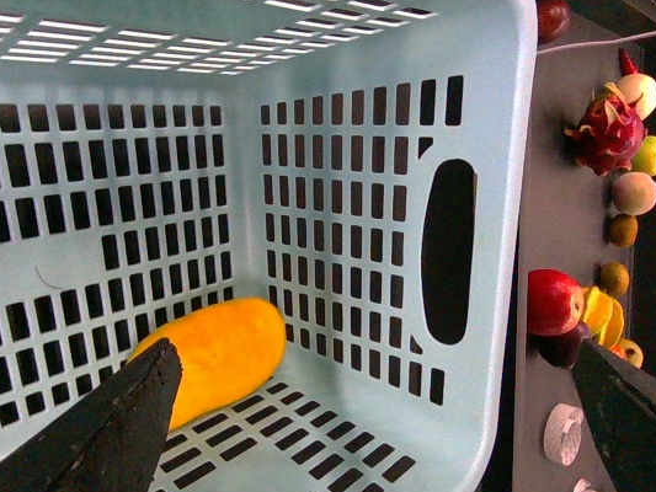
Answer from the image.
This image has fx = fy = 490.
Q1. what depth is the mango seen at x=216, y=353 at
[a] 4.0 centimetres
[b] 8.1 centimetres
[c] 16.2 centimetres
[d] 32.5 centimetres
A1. d

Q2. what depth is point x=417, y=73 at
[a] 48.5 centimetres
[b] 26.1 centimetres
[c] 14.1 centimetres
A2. b

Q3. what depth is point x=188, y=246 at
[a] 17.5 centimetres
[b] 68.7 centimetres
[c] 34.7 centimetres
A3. c

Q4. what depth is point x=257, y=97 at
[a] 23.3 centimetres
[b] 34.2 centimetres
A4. b

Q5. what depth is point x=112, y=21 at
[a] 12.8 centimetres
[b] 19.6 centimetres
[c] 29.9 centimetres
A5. b

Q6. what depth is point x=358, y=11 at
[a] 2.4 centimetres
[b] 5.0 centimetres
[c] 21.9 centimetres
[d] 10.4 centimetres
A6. c

